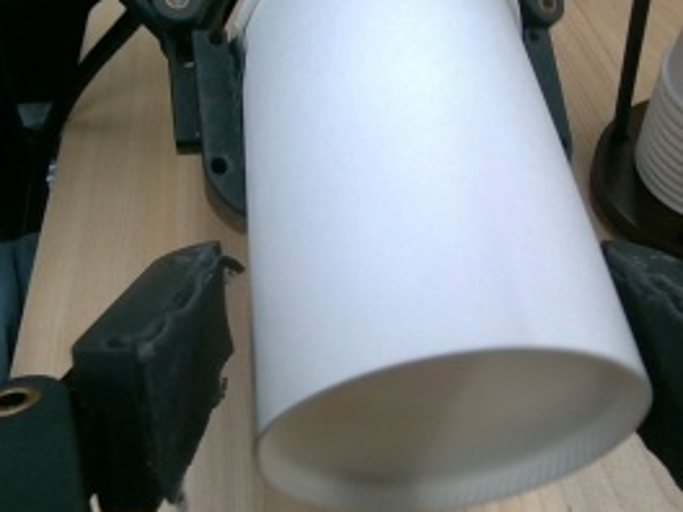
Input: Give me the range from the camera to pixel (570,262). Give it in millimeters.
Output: 78 millimeters
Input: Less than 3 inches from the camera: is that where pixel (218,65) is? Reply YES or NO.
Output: NO
